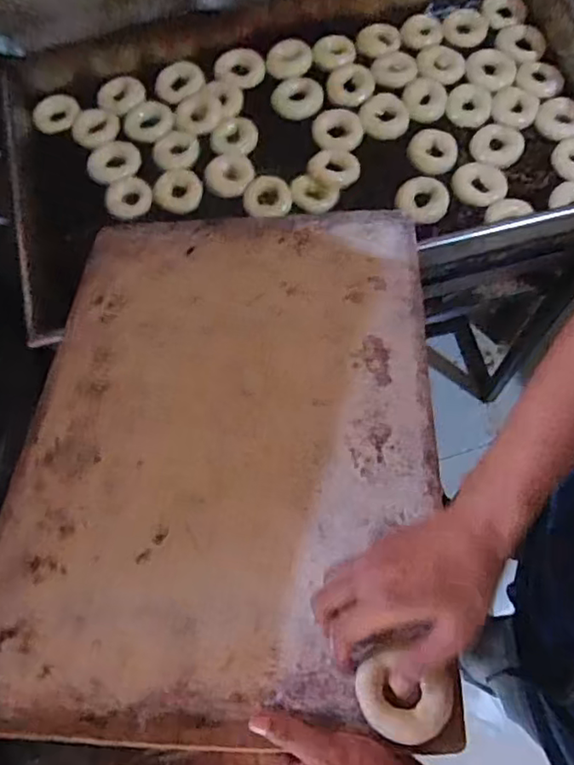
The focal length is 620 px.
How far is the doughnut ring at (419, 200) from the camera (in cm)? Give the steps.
Edges: (394, 200), (449, 200)
Real size ≈ 7.8 cm
Size in pixels = 449 − 394 = 55 px
Depth = focal length × real size ÷ size in pixels = 620 × 7.8 ÷ 55 = 87.9 cm
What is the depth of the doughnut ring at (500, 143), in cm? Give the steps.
Edges: (471, 138), (522, 153)
Real size ≈ 7.9 cm
Size in pixels = √((522 − 471)² + (153 − 138)²) = 53 px
Depth = focal length × real size ÷ size in pixels = 620 × 7.9 ÷ 53 = 92.4 cm
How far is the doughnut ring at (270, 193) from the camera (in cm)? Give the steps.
Edges: (242, 198), (292, 198)
Real size ≈ 7.2 cm
Size in pixels = 292 − 242 = 50 px
Depth = focal length × real size ÷ size in pixels = 620 × 7.2 ÷ 50 = 89.3 cm
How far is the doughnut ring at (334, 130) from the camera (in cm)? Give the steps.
Edges: (311, 130), (363, 130)
Real size ≈ 7.7 cm
Size in pixels = 363 − 311 = 52 px
Depth = focal length × real size ÷ size in pixels = 620 × 7.7 ÷ 52 = 91.8 cm
